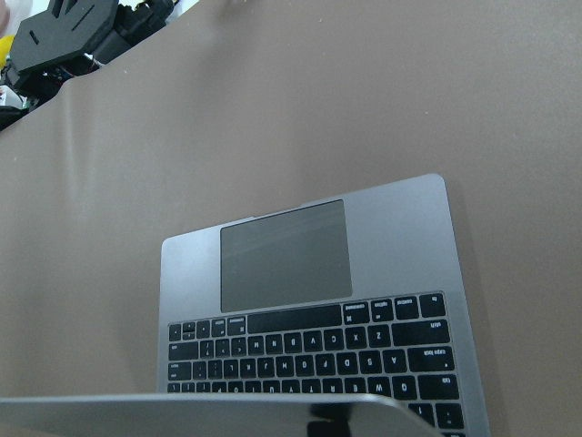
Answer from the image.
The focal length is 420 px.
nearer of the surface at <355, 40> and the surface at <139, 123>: surface at <355, 40>
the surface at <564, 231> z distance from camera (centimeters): 29
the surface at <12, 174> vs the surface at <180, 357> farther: surface at <12, 174>
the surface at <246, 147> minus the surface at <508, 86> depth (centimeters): 12
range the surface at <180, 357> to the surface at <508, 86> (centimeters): 38
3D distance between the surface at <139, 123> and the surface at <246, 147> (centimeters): 19
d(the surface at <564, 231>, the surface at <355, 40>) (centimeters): 25
